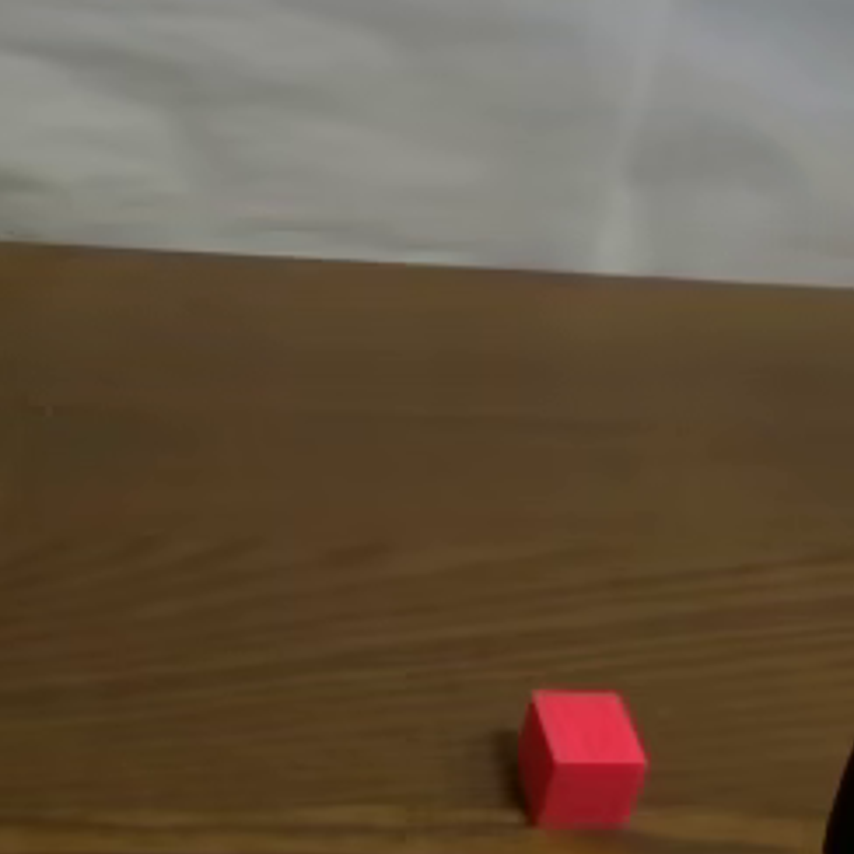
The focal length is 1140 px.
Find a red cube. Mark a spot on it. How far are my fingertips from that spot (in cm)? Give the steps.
Where the fingertips would meet: pixel (272, 804), depth ~ 9.6 cm
Red cube: pixel (579, 736), depth ~ 31.1 cm
Forward = object depth - fingertip depth = 31.1 - 9.6 = 21.5 cm
Right of the fingertips ~ 8.5 cm
Down from the fingertips ~ 6.1 cm
Total distance = sqrt(forward**2 + right**2 + down**2) = sqrt(21.5**2 + 8.5**2 + 6.1**2) = 23.9 cm
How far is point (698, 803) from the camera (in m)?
0.33
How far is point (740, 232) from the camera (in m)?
0.67
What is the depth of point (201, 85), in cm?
60.8
